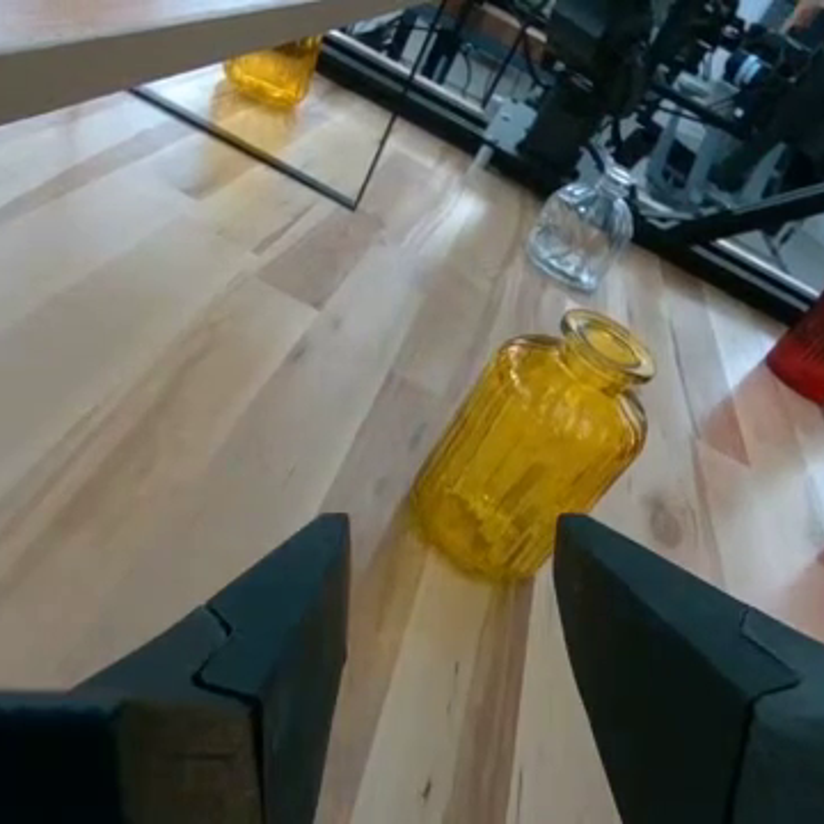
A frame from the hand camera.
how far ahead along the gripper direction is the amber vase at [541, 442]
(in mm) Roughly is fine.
Around 135 mm
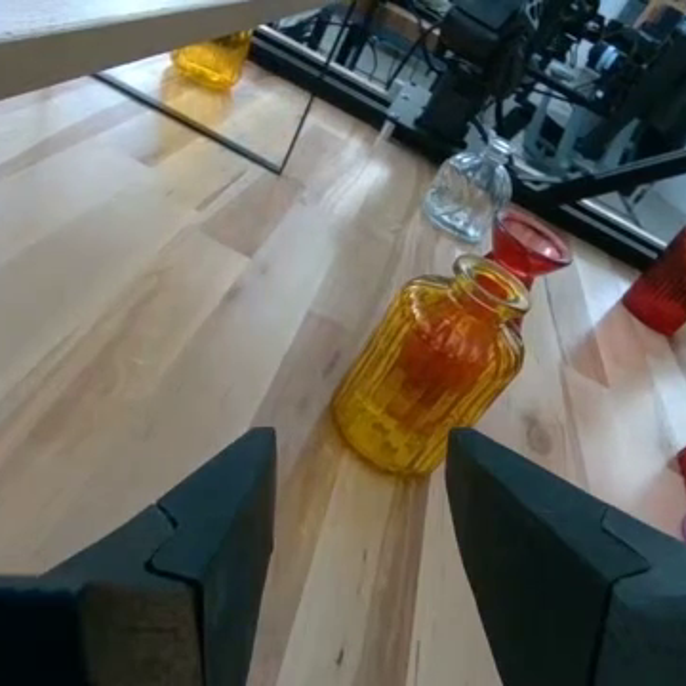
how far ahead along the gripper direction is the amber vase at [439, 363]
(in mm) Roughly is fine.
Around 136 mm
